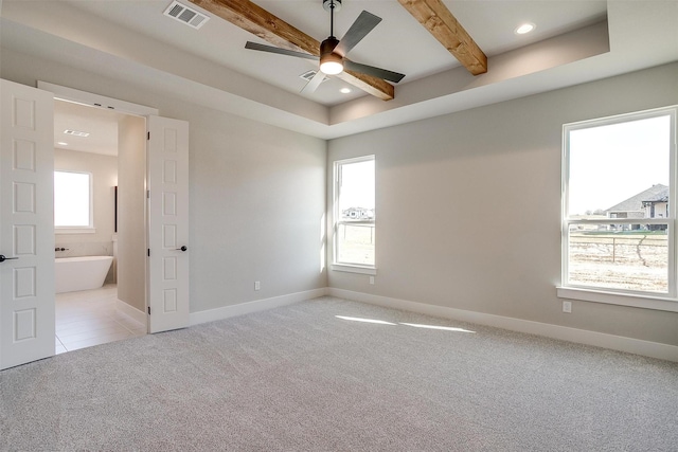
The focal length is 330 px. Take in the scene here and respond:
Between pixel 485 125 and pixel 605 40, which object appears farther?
pixel 485 125

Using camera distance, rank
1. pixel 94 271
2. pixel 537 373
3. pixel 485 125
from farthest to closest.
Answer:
pixel 94 271 → pixel 485 125 → pixel 537 373

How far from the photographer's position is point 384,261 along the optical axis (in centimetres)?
526

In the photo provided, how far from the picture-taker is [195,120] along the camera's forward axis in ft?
13.9

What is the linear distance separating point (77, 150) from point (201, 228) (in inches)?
186

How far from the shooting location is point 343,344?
354cm

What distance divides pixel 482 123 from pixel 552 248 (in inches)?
68.8

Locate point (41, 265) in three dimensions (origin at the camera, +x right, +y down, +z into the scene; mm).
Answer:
(-2705, 357, 3029)

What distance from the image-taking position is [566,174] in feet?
12.2

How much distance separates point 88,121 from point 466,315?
20.2 ft

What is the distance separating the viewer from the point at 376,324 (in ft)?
13.9

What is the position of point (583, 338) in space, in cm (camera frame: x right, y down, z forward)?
(261, 120, 355)

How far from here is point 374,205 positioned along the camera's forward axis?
17.8 feet

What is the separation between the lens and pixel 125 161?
15.5 ft

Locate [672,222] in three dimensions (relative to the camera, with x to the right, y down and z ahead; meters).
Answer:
(3.16, -0.03, 3.16)

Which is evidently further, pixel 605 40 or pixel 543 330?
pixel 543 330

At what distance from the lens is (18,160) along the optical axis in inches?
114

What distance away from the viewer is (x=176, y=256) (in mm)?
3971

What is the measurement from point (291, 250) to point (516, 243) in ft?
10.6

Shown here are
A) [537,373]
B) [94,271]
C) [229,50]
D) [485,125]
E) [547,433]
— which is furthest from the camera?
[94,271]

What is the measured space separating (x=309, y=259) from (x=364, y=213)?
48.5 inches

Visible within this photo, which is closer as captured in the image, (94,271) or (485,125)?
(485,125)

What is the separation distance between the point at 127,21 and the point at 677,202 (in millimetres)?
5298
